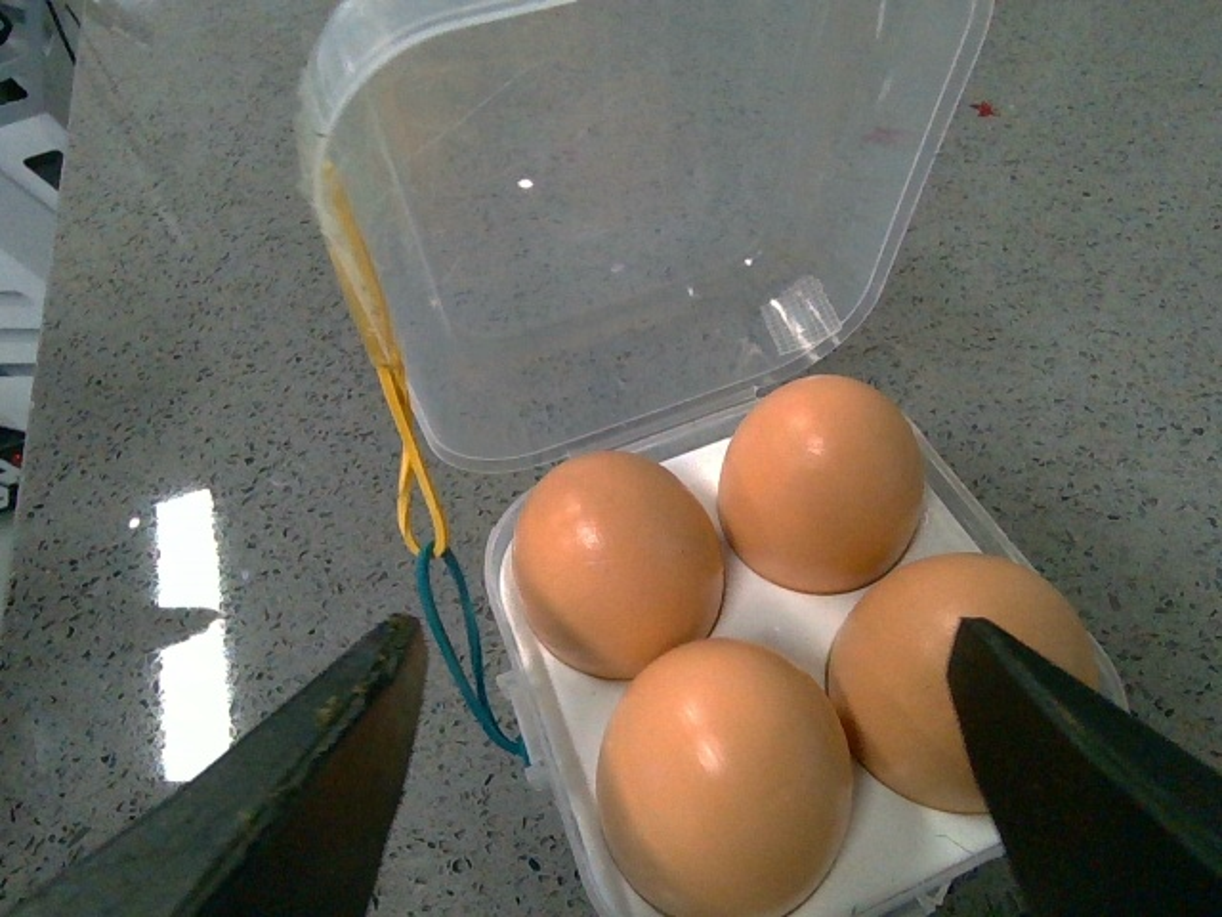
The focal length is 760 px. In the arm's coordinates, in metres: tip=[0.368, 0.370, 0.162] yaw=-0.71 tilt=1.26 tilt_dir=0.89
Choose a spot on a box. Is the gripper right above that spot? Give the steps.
Box: pixel (774, 610)
Spot straight below the gripper: (674, 702)
Offset right in the picture ~ 0.021 m
Offset up in the picture ~ 0.031 m
Picture right, in the arm's axes = (cos(yaw), sin(yaw)) = (cos(-0.71), sin(-0.71)) = (0.758, -0.652)
Picture up, in the arm's axes = (-sin(yaw), cos(yaw)) = (0.652, 0.758)
Move = offset right * picture right + offset up * picture up = 0.021 * (0.758, -0.652) + 0.031 * (0.652, 0.758) = (0.036, 0.010) m
New position = tip + move = (0.368, 0.370) + (0.036, 0.010) = (0.404, 0.380) m
Distance to move = sqrt(0.036**2 + 0.010**2) = 0.037 m
Lined up (within 0.02 m)? 0.037 >= 0.02, so no
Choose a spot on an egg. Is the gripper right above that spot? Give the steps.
Egg: pixel (724, 774)
Spot straight below the gripper: (674, 702)
Offset right in the picture ~ 0.007 m
Offset up in the picture ~ -0.010 m
Picture right, in the arm's axes = (cos(yaw), sin(yaw)) = (cos(-0.71), sin(-0.71)) = (0.758, -0.652)
Picture up, in the arm's axes = (-sin(yaw), cos(yaw)) = (0.652, 0.758)
Move = offset right * picture right + offset up * picture up = 0.007 * (0.758, -0.652) + (-0.010) * (0.652, 0.758) = (-0.001, -0.012) m
New position = tip + move = (0.368, 0.370) + (-0.001, -0.012) = (0.367, 0.358) m
Distance to move = sqrt((-0.001)**2 + (-0.012)**2) = 0.012 m
Lined up (within 0.02 m)? 0.012 < 0.02, so yes
